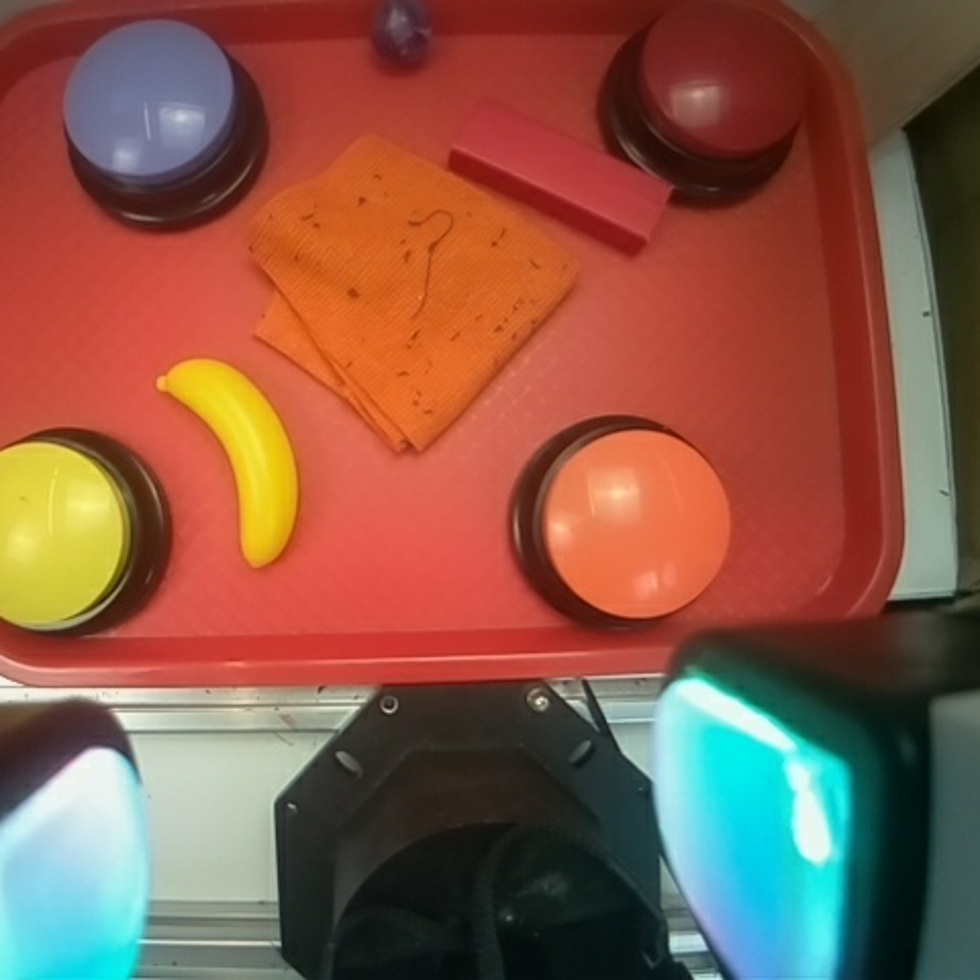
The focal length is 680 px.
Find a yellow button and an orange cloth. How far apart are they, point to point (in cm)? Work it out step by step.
Yellow button: at (45, 529), depth ≈ 24.5 cm
Orange cloth: at (413, 286), depth ≈ 26.7 cm
Gap in the image plane ≈ 16.6 cm
Depth gap = 26.7 - 24.5 = 2.2 cm
Distance = √(gap in the image plane² + depth gap²) = √(16.6² + 2.2²) = 16.7 cm
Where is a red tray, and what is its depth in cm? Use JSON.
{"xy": [393, 593], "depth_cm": 28.1}
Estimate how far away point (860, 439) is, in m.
0.280
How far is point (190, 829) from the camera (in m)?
0.273
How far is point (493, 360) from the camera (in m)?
0.272
